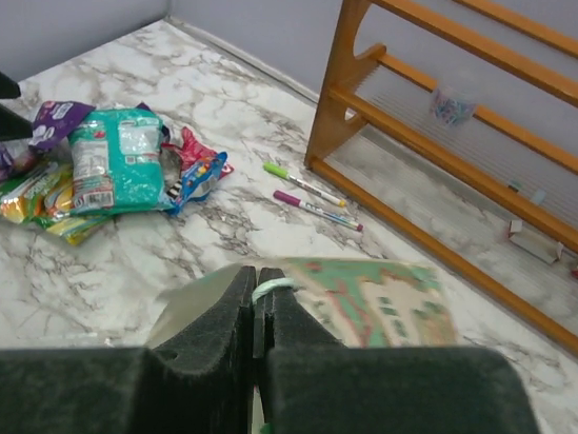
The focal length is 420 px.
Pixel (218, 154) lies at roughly 0.616 meters from the camera.
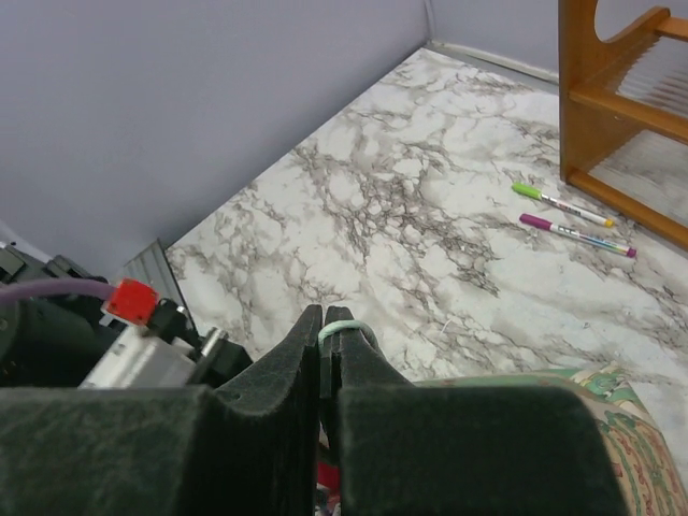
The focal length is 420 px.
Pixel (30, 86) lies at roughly 0.641 meters from the camera.
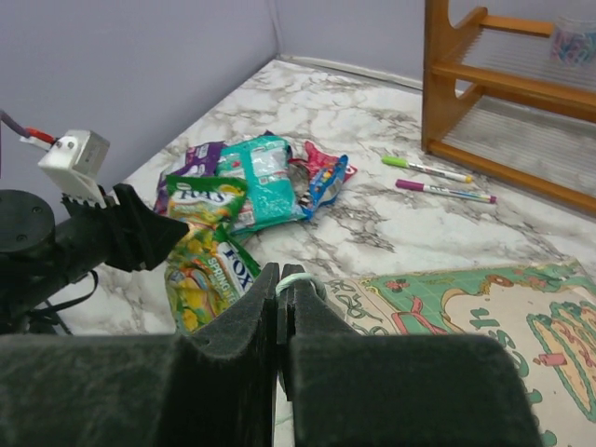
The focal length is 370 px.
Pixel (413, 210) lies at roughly 0.537 meters from the camera.
